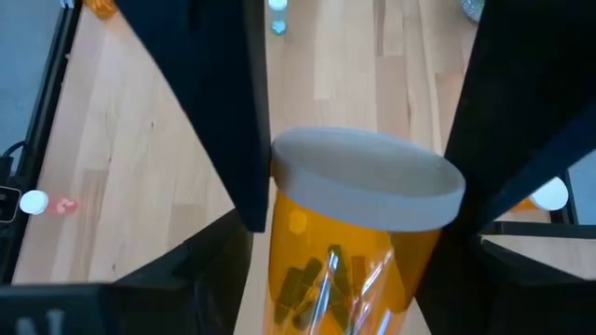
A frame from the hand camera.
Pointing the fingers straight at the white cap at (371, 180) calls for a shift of 0.2 inches to the right and 1.2 inches up.
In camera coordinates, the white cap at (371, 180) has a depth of 2.5 inches.
